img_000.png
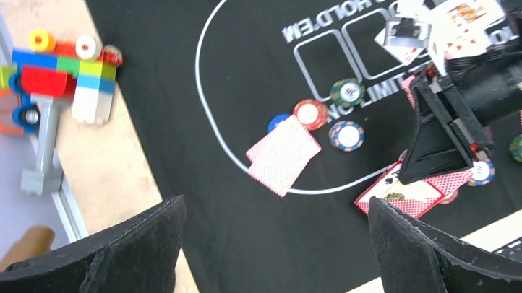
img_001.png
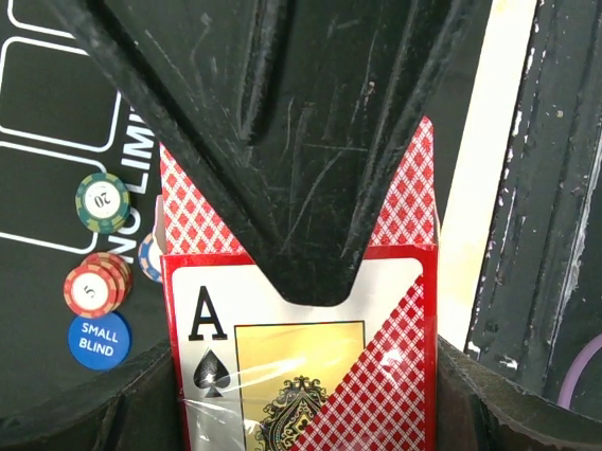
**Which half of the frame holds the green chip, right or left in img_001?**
Left.

